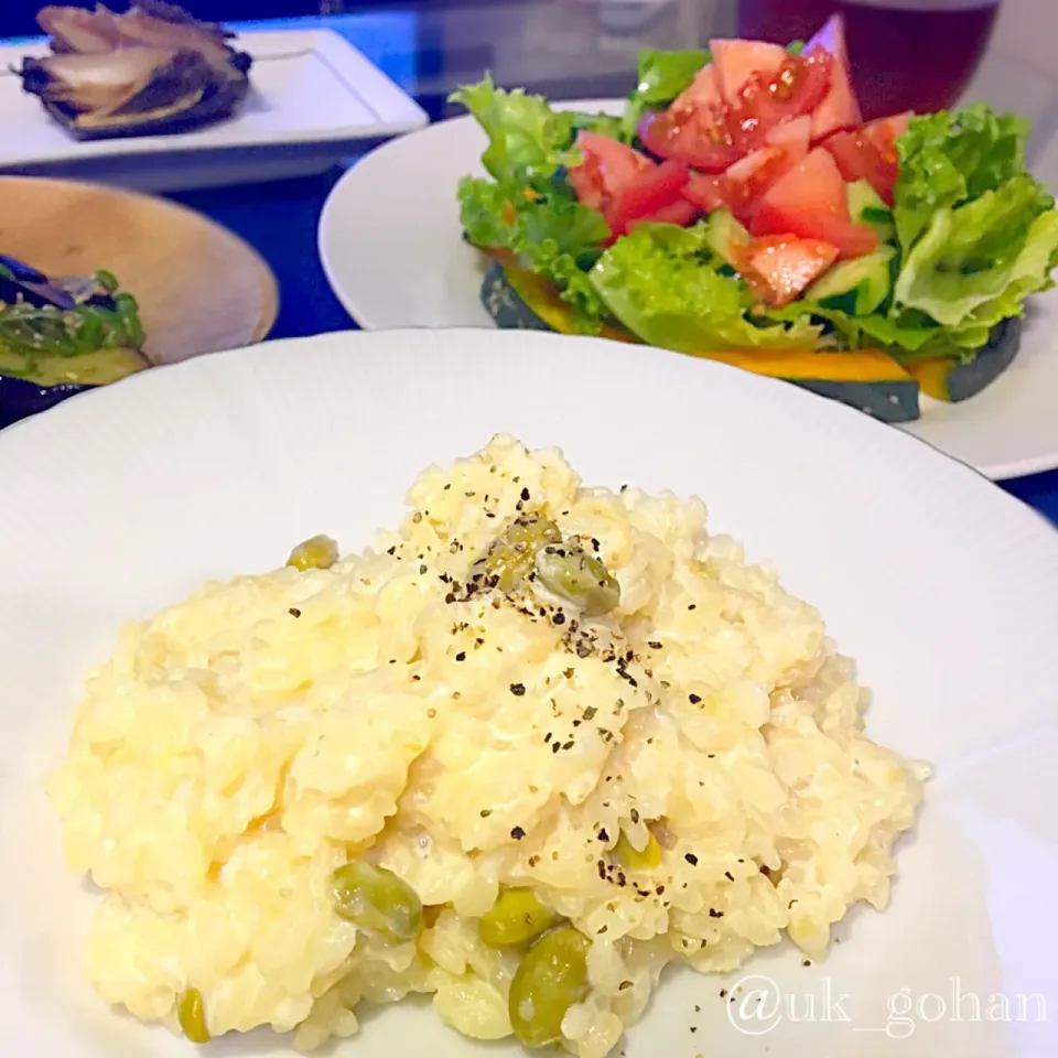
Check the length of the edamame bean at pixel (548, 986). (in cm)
1.8 centimeters

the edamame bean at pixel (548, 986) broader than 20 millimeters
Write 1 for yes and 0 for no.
0

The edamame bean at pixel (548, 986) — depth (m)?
0.239 meters

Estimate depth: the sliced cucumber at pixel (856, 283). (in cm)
37.9 centimeters

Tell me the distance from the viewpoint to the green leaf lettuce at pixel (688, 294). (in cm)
37.6 centimeters

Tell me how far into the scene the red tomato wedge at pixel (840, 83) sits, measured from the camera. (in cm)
40.7 centimeters

